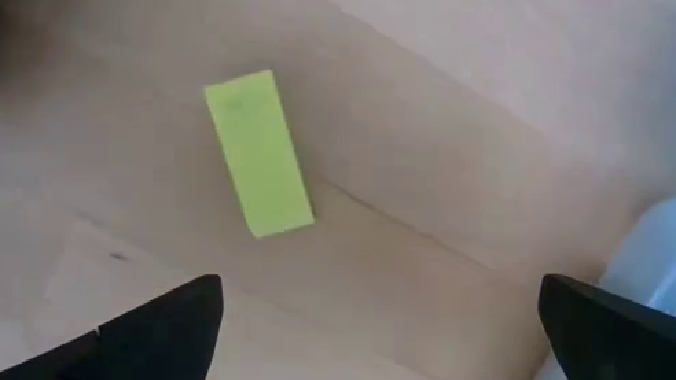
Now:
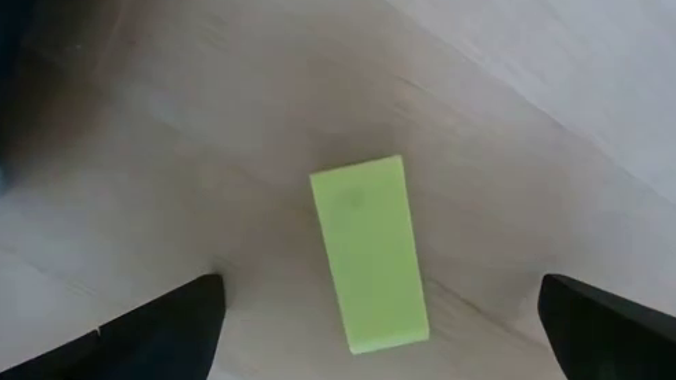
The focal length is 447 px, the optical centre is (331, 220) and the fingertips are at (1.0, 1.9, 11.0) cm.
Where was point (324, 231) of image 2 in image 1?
[220, 134]
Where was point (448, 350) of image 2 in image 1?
[333, 233]
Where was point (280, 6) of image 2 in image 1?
out of view
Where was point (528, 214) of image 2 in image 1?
[384, 117]
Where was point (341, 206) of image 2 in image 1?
[230, 113]
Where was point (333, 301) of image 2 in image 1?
[234, 193]
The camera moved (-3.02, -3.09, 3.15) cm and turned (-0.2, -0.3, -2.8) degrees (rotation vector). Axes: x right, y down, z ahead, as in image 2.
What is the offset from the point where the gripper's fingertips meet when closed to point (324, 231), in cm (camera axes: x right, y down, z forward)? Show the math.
In image 1: (220, 134)
Lens distortion: small
With the camera's turn undone = (220, 134) rotated by (0.2, 0.3, 2.8) degrees = (227, 127)
Shift in y = 127 − 231 = -104 px
Pixels from centre = 127 − 220 = -93 px
Depth = (focal length × move down − pixels from centre × move ahead) / shift = (447 × (-3.09) − (-93) × 3.15) / (-104) = (-1381.23 − (-292.95)) / (-104) = -1088.28 / (-104) = 10.5 cm
Right of the camera = (x − centre x) × depth / focal length = (324 − 331) × 10.5 / 447 = -0.2 cm
Down from the camera = (y − centre y) × depth / focal length = (231 − 220) × 10.5 / 447 = 0.3 cm
From the fingertips = (right, down, depth) − fingertips = (-0.2, 0.3, 10.5) − (1.0, 1.9, 11.0) = (-1.2, -1.6, -0.5) cm
Between the fingers? maybe
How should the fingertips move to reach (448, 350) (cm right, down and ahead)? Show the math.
In image 1: (333, 233)
Lens distortion: small
With the camera's turn undone = (333, 233) rotated by (0.2, 0.3, 2.8) degrees = (335, 232)
Shift in y = 232 − 350 = -118 px
Pixels from centre = 232 − 220 = 12 px
Depth = (focal length × move down − pixels from centre × move ahead) / shift = (447 × (-3.09) − 12 × 3.15) / (-118) = (-1381.23 − 37.8) / (-118) = -1419.03 / (-118) = 12.0 cm
Right of the camera = (x − centre x) × depth / focal length = (448 − 331) × 12.0 / 447 = 3.1 cm
Down from the camera = (y − centre y) × depth / focal length = (350 − 220) × 12.0 / 447 = 3.5 cm
From the fingertips = (right, down, depth) − fingertips = (3.1, 3.5, 12.0) − (1.0, 1.9, 11.0) = (2.1, 1.6, 1.0) cm
Between the fingers? no
